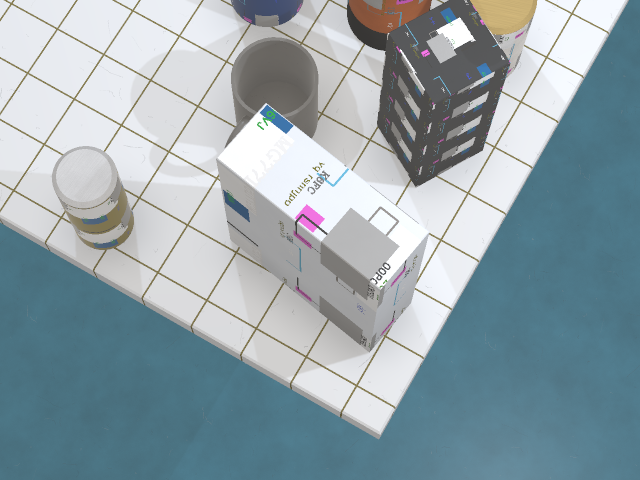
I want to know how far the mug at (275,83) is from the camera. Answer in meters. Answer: About 1.44 m.
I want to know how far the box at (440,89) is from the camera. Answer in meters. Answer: About 1.22 m.
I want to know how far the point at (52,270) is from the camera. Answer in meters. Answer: About 2.14 m.
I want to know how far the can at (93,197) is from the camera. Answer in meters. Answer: About 1.27 m.
